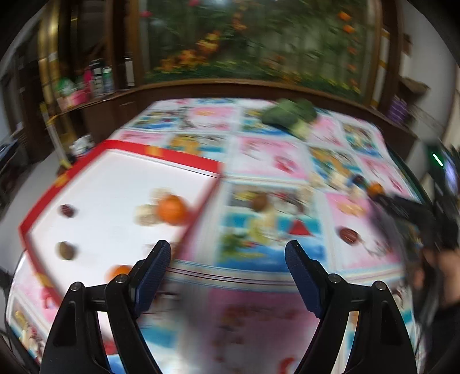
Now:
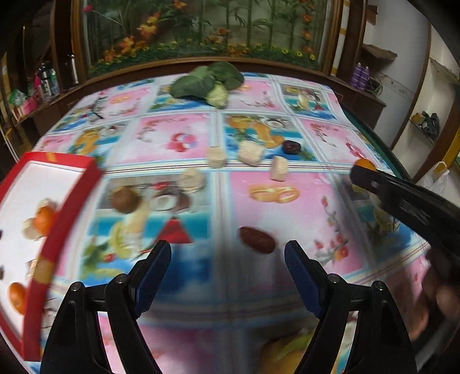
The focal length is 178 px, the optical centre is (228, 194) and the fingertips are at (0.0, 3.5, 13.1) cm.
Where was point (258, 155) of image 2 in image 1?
[344, 183]
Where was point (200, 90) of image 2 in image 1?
[286, 122]
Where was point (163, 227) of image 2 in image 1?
[290, 224]
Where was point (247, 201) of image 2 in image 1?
[339, 213]
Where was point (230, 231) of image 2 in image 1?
[332, 230]
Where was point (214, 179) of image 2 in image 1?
[317, 196]
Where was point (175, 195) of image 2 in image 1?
[293, 204]
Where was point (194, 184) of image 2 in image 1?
[305, 197]
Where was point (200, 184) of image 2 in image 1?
[309, 198]
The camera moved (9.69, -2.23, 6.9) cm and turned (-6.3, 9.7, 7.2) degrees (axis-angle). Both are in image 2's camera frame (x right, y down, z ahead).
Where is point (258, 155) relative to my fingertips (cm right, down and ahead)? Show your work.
Same point in image 1: (344, 183)
Lens distortion: too large to triangulate
Estimated depth ≈ 17.6 cm
Right of the camera = (x - centre x) · depth / focal length = (258 - 228) · 17.6 / 178 = 3.0 cm
Down from the camera = (y - centre y) · depth / focal length = (155 - 194) · 17.6 / 178 = -3.9 cm
From the fingertips = (right, down, depth) - fingertips = (3.0, -3.9, 17.6) - (0.0, 3.5, 13.1) = (3.0, -7.4, 4.5) cm
Would closing now pinch that exact spot? no
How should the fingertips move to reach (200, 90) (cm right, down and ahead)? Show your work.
Same point in image 1: (286, 122)
Lens distortion: too large to triangulate
Estimated depth ≈ 27.3 cm
Right of the camera ≈ -4.9 cm
Down from the camera ≈ -18.4 cm
From the fingertips = (right, down, depth) - fingertips = (-4.9, -18.4, 27.3) - (0.0, 3.5, 13.1) = (-4.9, -21.9, 14.2) cm
Would closing now pinch that exact spot? no
